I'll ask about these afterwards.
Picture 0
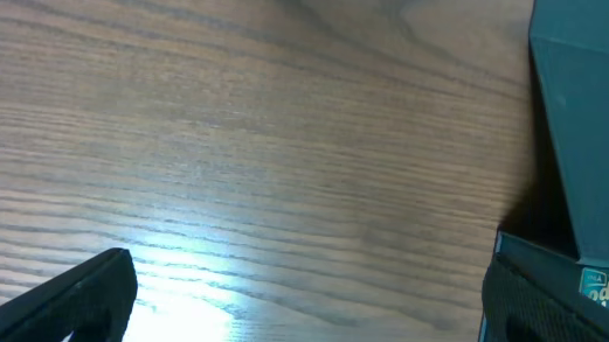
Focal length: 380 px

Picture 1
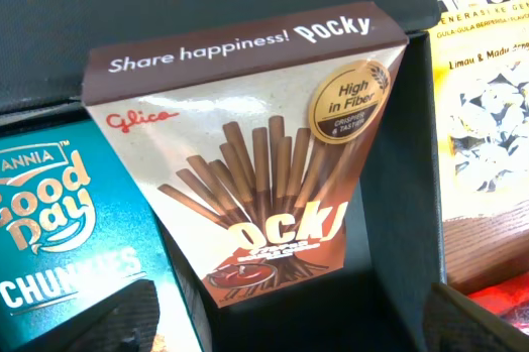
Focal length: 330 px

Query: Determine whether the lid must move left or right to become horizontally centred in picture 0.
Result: left
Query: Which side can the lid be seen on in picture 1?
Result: left
